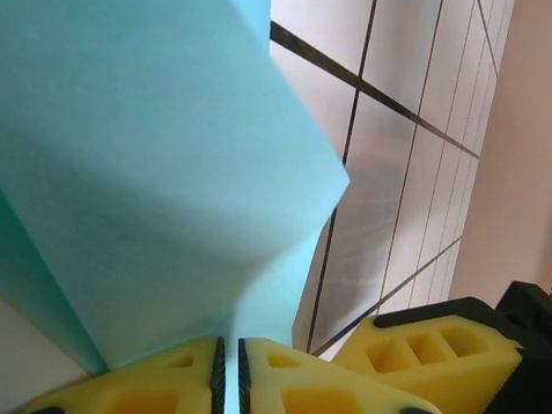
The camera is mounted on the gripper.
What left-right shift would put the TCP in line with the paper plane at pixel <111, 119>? Left by 2 centimeters
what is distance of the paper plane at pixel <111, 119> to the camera 7 centimeters
